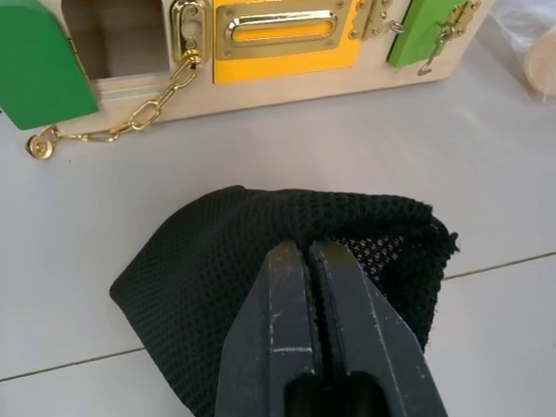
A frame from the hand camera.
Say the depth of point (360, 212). About 0.103 m
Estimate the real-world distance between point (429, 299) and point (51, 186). About 0.213 m
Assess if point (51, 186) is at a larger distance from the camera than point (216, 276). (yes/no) Yes
